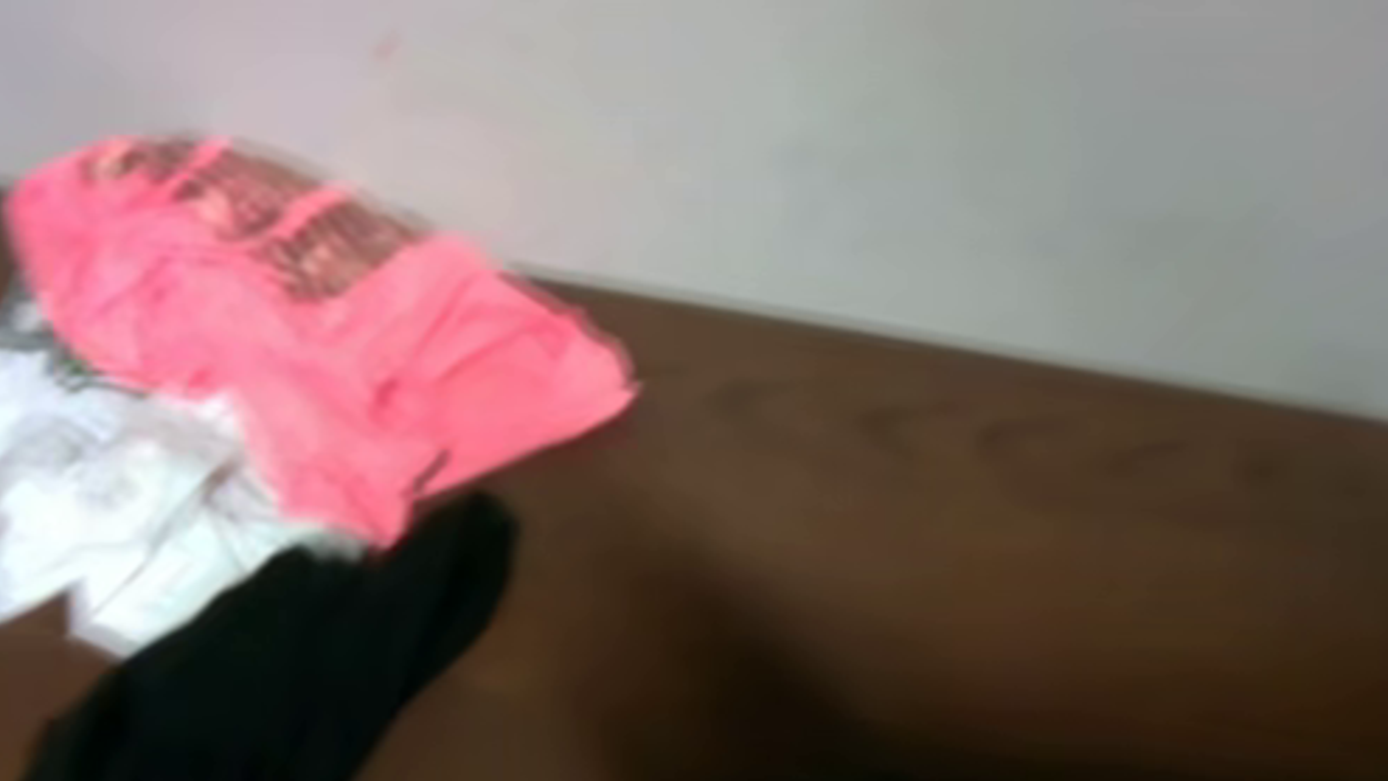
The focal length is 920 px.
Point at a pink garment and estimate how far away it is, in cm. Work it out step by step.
Location: (226, 282)
Edges: (40, 169), (510, 461)
Span in the image = sqrt((510 - 40)^2 + (461 - 169)^2) = 553 px
Real span: about 35.0 cm
Depth = focal length * real span / span in the image = 920 * 35.0 / 553 = 58.2 cm
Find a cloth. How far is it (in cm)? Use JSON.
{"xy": [94, 493], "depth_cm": 50.8}
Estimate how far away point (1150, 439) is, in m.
0.747
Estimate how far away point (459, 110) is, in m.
0.613
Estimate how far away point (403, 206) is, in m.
0.672
